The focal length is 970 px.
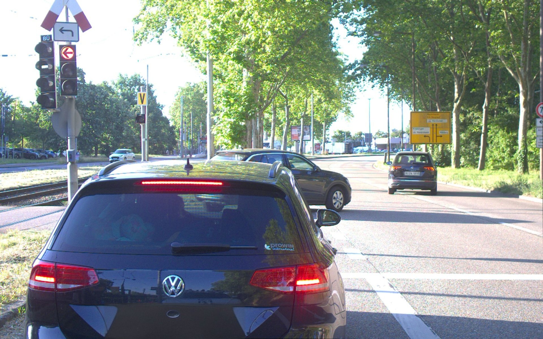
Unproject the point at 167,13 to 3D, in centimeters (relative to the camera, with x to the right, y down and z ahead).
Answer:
(-655, -976, 6220)

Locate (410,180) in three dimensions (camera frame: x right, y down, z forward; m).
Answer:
(5.09, 0.53, 35.02)

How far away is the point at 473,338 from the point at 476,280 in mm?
3733

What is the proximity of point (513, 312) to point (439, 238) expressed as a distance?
26.5 ft

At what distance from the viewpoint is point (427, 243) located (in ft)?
53.0

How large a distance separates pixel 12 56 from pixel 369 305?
1416 inches

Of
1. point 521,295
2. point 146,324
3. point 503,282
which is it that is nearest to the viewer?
point 146,324

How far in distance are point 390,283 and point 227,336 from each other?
6747 millimetres

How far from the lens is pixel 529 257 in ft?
46.7

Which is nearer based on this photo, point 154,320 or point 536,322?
point 154,320

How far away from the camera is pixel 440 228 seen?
63.9ft

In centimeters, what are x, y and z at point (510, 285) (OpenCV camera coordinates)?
(279, 138, 1121)

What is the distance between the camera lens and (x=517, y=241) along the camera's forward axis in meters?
16.8

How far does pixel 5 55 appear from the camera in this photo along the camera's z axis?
141 ft

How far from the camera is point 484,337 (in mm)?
8046

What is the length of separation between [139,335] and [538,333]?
4.66 metres

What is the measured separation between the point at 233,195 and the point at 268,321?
0.74m

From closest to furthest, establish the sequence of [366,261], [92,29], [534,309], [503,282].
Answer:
[534,309], [503,282], [366,261], [92,29]

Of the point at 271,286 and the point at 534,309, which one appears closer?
the point at 271,286

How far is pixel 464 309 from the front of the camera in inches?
374

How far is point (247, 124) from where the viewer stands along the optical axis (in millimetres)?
40790

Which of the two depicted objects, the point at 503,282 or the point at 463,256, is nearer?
the point at 503,282

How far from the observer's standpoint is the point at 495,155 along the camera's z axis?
248 feet
